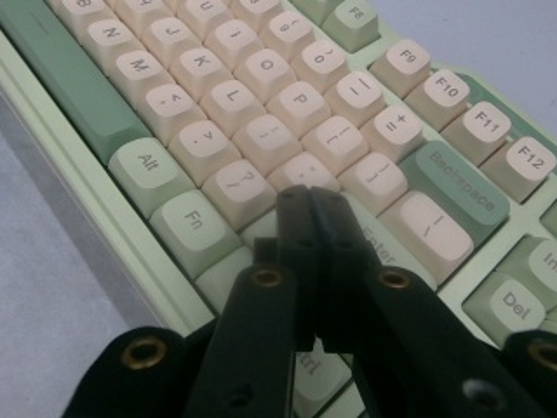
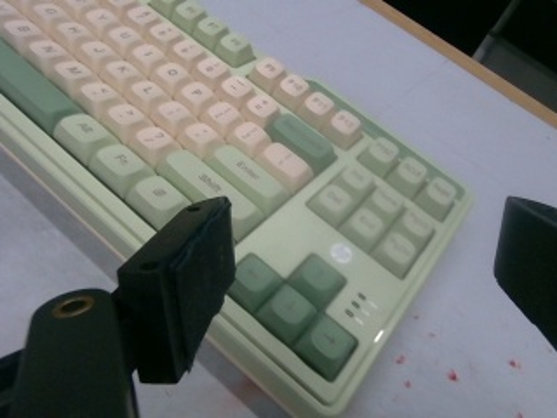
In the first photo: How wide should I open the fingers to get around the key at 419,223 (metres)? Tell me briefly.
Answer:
That'd be about 0.017 m.
